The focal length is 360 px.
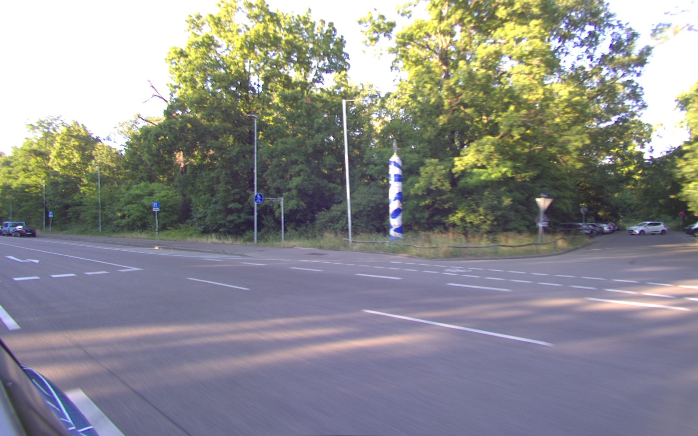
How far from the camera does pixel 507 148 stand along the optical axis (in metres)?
21.2

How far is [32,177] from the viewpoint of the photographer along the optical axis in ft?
195

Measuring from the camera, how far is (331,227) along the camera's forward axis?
2326 centimetres

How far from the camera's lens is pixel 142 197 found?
42.8 metres

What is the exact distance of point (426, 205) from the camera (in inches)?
862

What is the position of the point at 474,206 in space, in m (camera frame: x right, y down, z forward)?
(7.47, -0.59, 20.73)

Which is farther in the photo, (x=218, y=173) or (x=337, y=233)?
(x=218, y=173)

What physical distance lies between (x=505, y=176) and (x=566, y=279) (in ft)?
37.0

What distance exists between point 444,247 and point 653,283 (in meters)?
7.66

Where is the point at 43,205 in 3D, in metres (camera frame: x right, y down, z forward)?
(-49.01, -1.85, 59.27)

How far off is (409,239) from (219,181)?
17.0 m

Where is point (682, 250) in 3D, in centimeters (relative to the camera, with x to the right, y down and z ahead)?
(1860, 179, 1988)

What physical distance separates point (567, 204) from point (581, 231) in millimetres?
3381

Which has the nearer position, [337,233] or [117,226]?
[337,233]

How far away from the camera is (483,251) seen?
16442mm

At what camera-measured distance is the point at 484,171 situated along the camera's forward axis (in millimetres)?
20493

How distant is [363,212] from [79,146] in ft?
173

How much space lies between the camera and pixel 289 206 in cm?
2376

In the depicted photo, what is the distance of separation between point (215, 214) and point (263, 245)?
677cm

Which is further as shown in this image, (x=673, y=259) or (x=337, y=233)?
(x=337, y=233)

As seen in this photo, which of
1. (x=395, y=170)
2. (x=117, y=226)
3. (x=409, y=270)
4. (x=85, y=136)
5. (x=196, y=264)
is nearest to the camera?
(x=409, y=270)

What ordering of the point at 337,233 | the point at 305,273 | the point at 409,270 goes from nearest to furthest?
the point at 305,273 → the point at 409,270 → the point at 337,233

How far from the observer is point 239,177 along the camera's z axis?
28.0 metres
